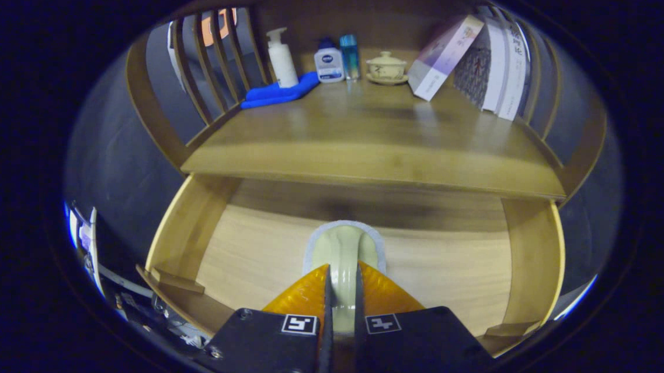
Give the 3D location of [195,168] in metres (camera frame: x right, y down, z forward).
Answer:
(-0.197, -0.031, 0.217)

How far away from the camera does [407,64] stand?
30.0cm

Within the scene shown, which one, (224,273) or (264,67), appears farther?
(264,67)

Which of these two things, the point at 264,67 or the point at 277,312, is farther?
the point at 264,67

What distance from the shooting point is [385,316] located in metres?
0.06

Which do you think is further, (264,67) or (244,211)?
(264,67)

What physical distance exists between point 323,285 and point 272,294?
15.2 centimetres

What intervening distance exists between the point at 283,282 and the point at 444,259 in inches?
8.29

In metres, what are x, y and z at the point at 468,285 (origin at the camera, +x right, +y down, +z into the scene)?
(0.173, 0.148, 0.159)

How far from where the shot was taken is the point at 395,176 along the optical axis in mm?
148

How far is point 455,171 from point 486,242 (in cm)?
16.2

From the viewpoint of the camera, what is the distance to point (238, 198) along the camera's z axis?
315mm

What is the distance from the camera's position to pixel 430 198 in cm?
25.2

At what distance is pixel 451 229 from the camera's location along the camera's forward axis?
0.21 meters

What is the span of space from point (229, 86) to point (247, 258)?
372mm

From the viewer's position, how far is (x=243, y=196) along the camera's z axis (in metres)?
0.32

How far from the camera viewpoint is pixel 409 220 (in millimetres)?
237
